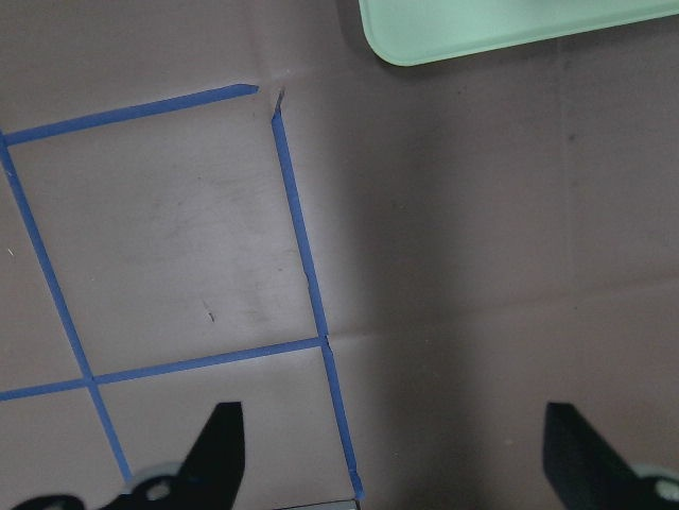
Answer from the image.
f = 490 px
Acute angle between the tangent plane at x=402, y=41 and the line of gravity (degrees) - 89 degrees
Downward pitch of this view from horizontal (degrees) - 73 degrees
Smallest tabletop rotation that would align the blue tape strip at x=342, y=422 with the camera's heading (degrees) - 14 degrees
